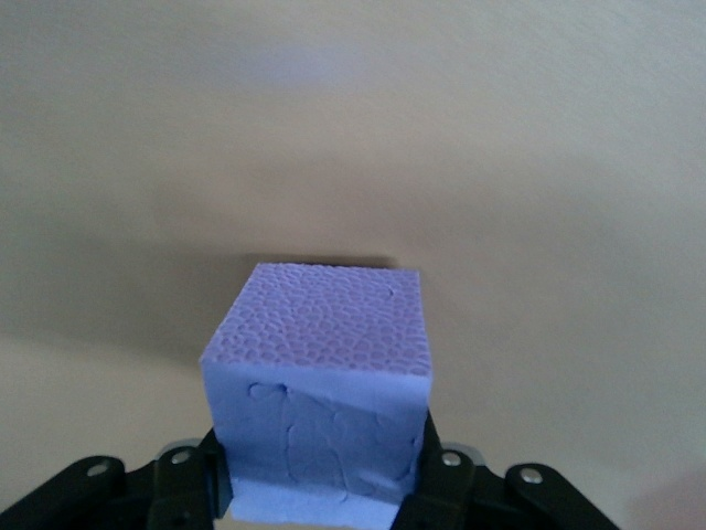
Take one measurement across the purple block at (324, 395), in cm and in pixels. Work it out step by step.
Physical size ~ 5.7 cm
Edges: (206, 388), (427, 402)
Size in the image = sqrt((427 - 206)**2 + (402 - 388)**2) = 221 px
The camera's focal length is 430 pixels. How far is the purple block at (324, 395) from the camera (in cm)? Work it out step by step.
Distance from the camera = focal length * physical size / size in the image = 430 * 5.7 / 221 = 11.1 cm
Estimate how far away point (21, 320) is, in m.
0.178
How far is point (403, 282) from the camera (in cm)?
14.7
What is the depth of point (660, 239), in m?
0.160
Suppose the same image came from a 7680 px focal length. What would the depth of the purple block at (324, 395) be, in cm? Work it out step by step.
Distance from the camera = focal length * physical size / size in the image = 7680 * 5.7 / 221 = 198.1 cm
